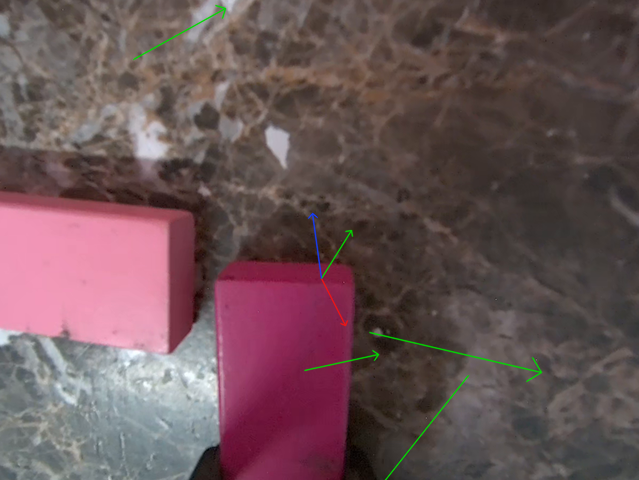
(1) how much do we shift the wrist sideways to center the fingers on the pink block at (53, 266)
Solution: left by 5.0 centimetres
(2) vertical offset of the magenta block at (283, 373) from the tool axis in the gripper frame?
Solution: up by 3.3 centimetres
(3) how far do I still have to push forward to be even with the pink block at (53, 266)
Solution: 0.7 centimetres
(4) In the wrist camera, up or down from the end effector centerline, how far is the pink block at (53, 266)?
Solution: up by 5.1 centimetres
